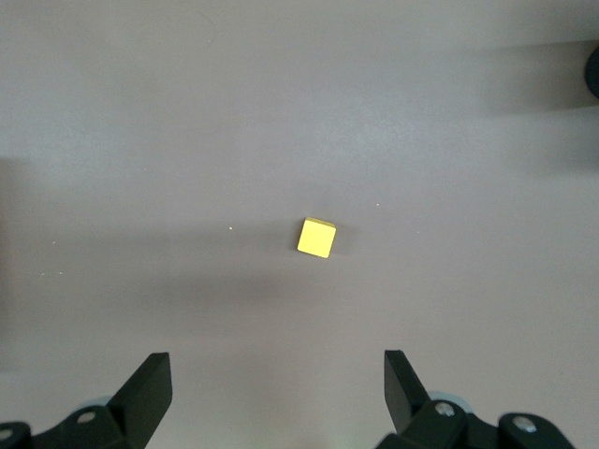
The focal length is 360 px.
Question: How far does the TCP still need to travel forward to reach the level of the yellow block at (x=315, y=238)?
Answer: It's 0.393 m.

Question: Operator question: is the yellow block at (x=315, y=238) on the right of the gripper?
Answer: yes

